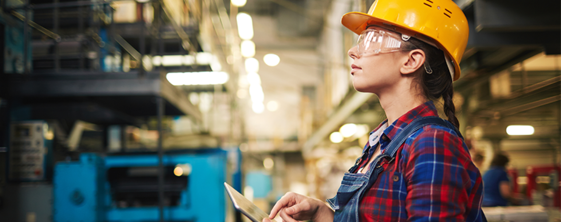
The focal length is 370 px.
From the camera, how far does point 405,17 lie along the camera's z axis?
1515 millimetres

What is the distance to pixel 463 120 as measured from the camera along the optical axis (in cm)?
708

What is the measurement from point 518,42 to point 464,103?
3.52 m

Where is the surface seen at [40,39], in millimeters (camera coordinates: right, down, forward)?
(-2989, -886, 4637)

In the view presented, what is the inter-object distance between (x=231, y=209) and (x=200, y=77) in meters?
3.16

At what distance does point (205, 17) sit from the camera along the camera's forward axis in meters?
8.13

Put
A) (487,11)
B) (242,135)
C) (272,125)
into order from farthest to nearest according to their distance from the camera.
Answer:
(272,125) → (242,135) → (487,11)

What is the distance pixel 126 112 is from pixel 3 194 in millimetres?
1967

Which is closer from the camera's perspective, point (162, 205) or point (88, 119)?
point (162, 205)

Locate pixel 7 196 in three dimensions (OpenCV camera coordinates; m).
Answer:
(-2.57, 0.81, 3.51)

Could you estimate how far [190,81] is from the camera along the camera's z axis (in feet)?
24.1

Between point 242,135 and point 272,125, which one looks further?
point 272,125

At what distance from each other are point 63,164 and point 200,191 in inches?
54.0

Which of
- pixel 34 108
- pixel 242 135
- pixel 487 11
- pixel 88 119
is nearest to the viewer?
pixel 487 11

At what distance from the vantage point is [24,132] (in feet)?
12.1

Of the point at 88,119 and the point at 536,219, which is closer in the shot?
the point at 536,219

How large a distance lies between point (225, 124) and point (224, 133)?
626 mm

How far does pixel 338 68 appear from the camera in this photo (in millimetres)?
15008

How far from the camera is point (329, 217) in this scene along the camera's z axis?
1698 mm

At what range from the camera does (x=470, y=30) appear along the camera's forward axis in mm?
3744

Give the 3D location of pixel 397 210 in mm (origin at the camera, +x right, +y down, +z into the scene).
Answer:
(400, 338, 1270)

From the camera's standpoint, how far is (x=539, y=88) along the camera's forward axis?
7.56m

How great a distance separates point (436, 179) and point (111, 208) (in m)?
3.72
